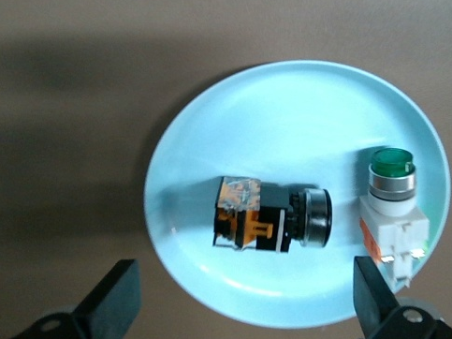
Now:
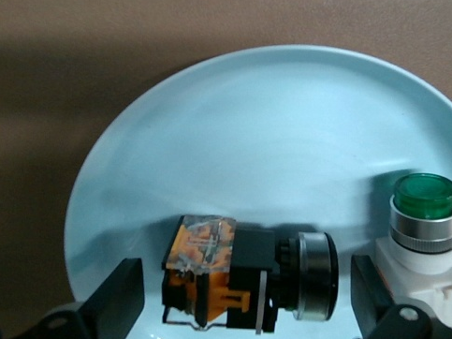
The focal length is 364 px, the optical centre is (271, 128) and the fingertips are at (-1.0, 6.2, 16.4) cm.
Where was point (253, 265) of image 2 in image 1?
[275, 205]
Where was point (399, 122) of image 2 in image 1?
[376, 112]
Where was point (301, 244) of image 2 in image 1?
[307, 196]
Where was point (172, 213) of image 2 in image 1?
[216, 175]
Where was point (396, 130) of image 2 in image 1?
[374, 118]
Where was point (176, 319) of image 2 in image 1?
[222, 243]
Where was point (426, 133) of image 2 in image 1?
[394, 120]
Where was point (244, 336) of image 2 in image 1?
[268, 256]
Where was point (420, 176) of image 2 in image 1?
[389, 150]
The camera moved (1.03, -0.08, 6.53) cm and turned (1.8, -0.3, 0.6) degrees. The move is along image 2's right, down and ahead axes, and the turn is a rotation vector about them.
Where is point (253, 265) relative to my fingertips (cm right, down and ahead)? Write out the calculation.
Same point in image 1: (275, 205)
Lens distortion: small
Without the rotation = (275, 205) rotated by (-1.8, 0.3, -0.6) degrees = (278, 217)
Disparity in y = 217 - 265 = -48 px
Pixels from centre = 217 - 128 = 89 px
Depth = (focal length * move down - pixels from centre * move ahead) / disparity = (364 * (-0.08) - 89 * 6.53) / (-48) = (-29.12 - 581.17) / (-48) = -610.29 / (-48) = 12.7 cm
Right of the camera = (x - centre x) * depth / focal length = (253 - 271) * 12.7 / 364 = -0.6 cm
Down from the camera = (y - centre y) * depth / focal length = (265 - 128) * 12.7 / 364 = 4.8 cm
From the fingertips = (right, down, depth) - fingertips = (-0.6, 4.8, 12.7) - (-1.0, 6.2, 16.4) = (0.4, -1.4, -3.7) cm
If I closed now, would that point be between the fingertips? maybe
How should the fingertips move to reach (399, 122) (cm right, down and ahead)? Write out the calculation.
Same point in image 1: (376, 112)
Lens distortion: small
Without the rotation = (376, 112) rotated by (-1.8, 0.3, -0.6) degrees = (378, 122)
Disparity in x = 378 - 399 = -21 px
Pixels from centre = 378 - 271 = 107 px
Depth = (focal length * move right - pixels from centre * move ahead) / disparity = (364 * 1.03 - 107 * 6.53) / (-21) = (374.92 - 698.71) / (-21) = -323.79 / (-21) = 15.4 cm
Right of the camera = (x - centre x) * depth / focal length = (399 - 271) * 15.4 / 364 = 5.4 cm
Down from the camera = (y - centre y) * depth / focal length = (122 - 128) * 15.4 / 364 = -0.3 cm
From the fingertips = (right, down, depth) - fingertips = (5.4, -0.3, 15.4) - (-1.0, 6.2, 16.4) = (6.4, -6.5, -1.0) cm
If I closed now, would that point be between the fingertips? no
